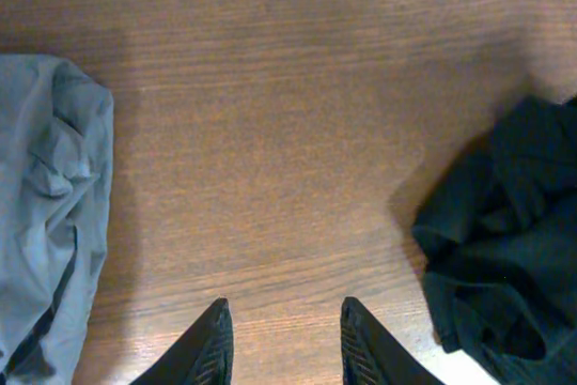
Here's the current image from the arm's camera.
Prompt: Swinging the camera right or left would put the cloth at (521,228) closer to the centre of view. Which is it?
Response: right

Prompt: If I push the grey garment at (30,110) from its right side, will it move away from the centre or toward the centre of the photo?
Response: away from the centre

